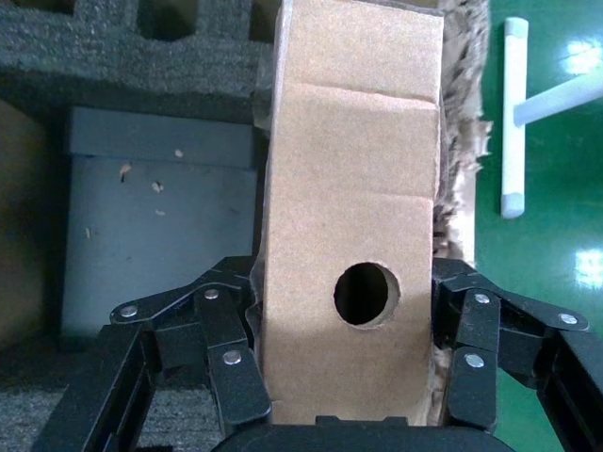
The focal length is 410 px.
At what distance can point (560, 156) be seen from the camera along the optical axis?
45.11 inches

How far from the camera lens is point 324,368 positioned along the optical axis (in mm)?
119

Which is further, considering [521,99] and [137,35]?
[521,99]

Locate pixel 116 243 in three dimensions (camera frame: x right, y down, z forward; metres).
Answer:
(-0.171, 0.016, 0.386)

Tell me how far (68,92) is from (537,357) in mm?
347

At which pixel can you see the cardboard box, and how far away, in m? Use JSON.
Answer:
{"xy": [353, 198], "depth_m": 0.122}

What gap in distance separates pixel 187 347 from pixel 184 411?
0.693ft

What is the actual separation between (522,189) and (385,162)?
1132 millimetres

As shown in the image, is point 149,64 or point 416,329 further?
point 149,64

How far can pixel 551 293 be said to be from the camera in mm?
1161

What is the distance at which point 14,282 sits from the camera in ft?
1.162

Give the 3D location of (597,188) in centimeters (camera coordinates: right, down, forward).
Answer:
(87.5, -11.0, 117.1)

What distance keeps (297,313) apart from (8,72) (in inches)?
11.40

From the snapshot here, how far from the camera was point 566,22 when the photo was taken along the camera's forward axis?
1.148 m

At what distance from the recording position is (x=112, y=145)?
0.358 metres

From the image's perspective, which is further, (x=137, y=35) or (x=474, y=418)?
(x=137, y=35)

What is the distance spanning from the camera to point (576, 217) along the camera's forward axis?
1.164m

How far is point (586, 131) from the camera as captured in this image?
45.50 inches
